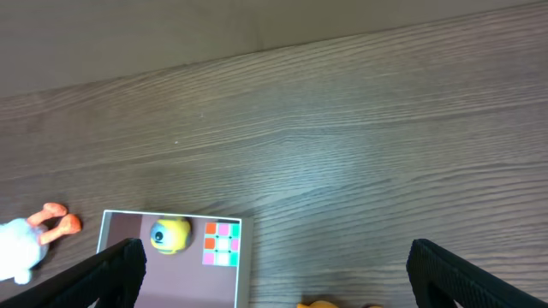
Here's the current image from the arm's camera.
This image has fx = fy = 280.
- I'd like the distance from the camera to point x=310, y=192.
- That's 43.4 cm.
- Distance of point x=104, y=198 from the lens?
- About 47.4 cm from the camera.
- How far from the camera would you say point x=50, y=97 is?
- I'd estimate 53.1 cm.
